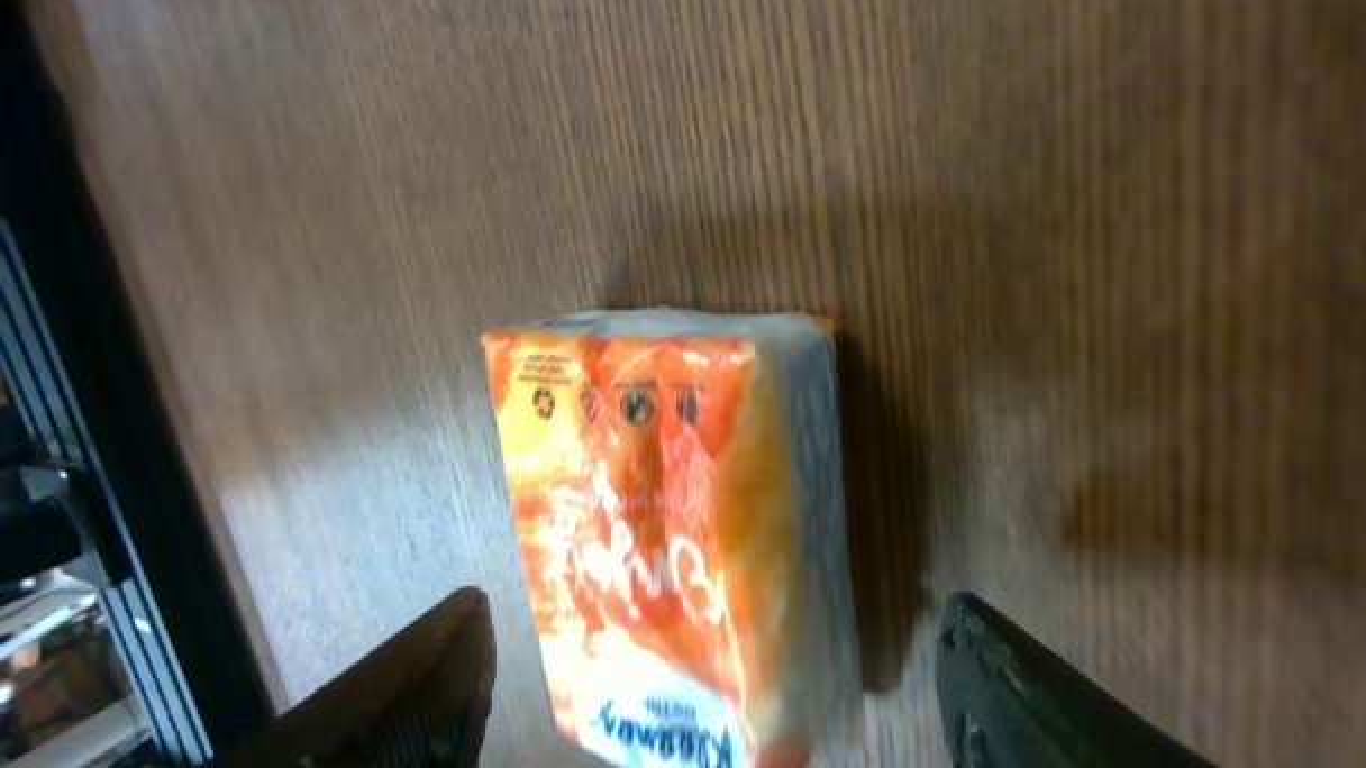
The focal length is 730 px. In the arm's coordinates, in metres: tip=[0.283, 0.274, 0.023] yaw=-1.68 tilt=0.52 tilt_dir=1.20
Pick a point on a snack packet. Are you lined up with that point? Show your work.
Snack packet: pixel (666, 407)
Spot straight below the gripper: (713, 625)
Error right in the image ≈ -0.008 m
Error up in the image ≈ 0.028 m
Image right, in the arm's axes = (cos(yaw), sin(yaw)) = (cos(-1.68), sin(-1.68)) = (-0.109, -0.994)
Image up, in the arm's axes = (-sin(yaw), cos(yaw)) = (0.994, -0.109)
Move = error right × image right + error up × image up = -0.008 × (-0.109, -0.994) + 0.028 × (0.994, -0.109) = (0.029, 0.005) m
Target = tip + move = (0.283, 0.274) + (0.029, 0.005) = (0.312, 0.279) m
Length of the move = √(0.029² + 0.005²) = 0.029 m
Lined up (within 0.02 m)? 0.029 ≥ 0.02, so no
